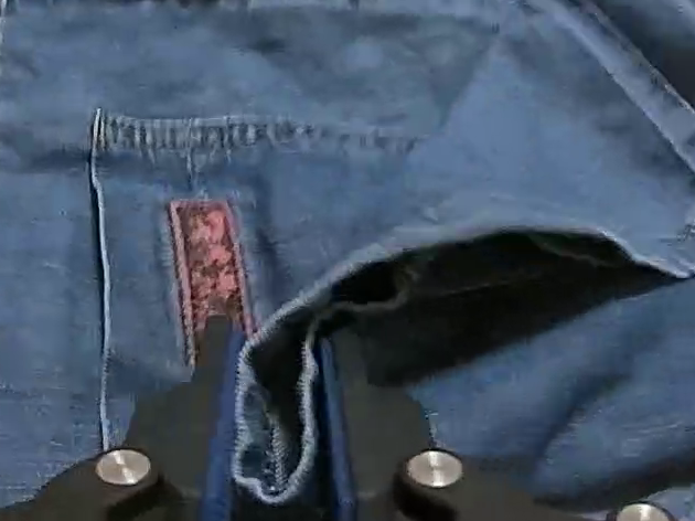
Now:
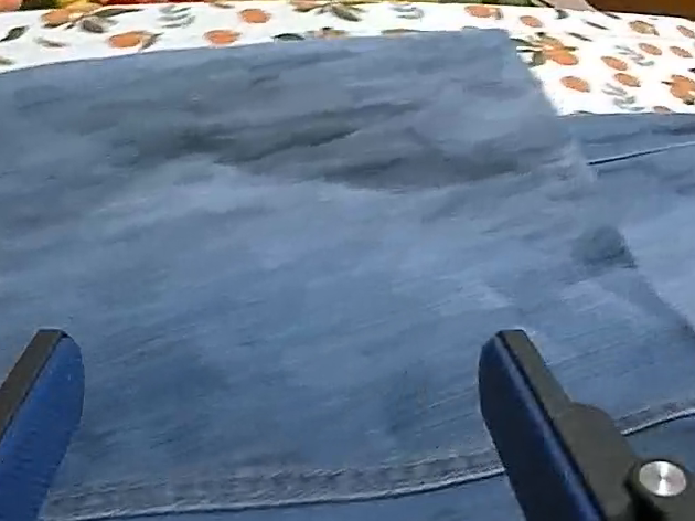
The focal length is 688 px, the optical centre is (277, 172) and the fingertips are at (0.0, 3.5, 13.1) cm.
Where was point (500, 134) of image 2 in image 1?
out of view
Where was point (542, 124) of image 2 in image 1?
out of view
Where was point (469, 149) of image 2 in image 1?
[361, 15]
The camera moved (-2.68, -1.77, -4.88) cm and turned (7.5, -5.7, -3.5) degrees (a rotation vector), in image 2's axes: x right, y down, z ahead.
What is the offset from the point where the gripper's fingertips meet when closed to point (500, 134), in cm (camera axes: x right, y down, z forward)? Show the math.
In image 1: out of view, so can't triangulate
Depth by eye ~ 27.1 cm
Right of the camera ~ 9.1 cm
Down from the camera ~ -1.6 cm
From the fingertips = (right, down, depth) - fingertips = (9.1, -1.6, 27.1) - (0.0, 3.5, 13.1) = (9.1, -5.1, 14.0) cm
Between the fingers? no
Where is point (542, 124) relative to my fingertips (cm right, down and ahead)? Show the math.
In image 1: out of view, so can't triangulate
Depth by eye ~ 27.9 cm
Right of the camera ~ 11.3 cm
Down from the camera ~ -2.1 cm
From the fingertips = (right, down, depth) - fingertips = (11.3, -2.1, 27.9) - (0.0, 3.5, 13.1) = (11.3, -5.6, 14.8) cm
Between the fingers? no
